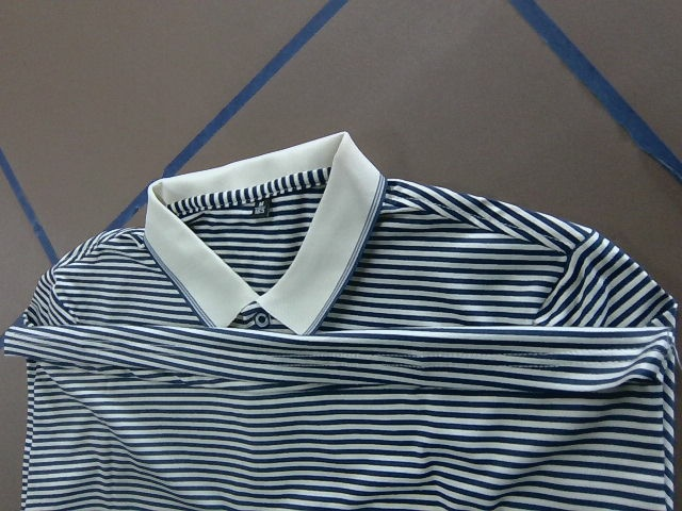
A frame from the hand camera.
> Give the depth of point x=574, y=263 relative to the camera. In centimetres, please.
About 27 centimetres
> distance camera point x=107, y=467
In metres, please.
About 0.38 metres
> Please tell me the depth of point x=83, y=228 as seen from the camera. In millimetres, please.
About 407 millimetres
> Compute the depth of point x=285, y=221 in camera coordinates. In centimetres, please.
About 33 centimetres
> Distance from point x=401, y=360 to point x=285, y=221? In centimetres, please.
About 12 centimetres
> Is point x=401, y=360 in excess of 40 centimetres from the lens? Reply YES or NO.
NO
